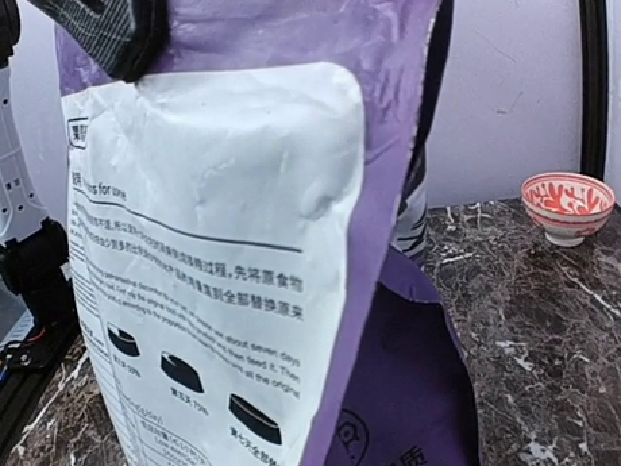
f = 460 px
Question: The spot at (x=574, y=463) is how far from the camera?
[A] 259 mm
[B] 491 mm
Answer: [A]

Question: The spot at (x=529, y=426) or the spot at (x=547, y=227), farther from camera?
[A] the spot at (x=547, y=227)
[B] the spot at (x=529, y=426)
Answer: [A]

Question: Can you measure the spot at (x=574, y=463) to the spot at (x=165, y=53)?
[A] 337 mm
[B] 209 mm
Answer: [A]

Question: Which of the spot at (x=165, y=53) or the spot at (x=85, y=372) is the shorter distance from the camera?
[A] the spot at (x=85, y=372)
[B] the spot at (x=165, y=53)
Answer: [B]

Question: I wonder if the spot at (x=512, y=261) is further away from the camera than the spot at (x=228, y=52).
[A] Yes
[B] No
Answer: [A]

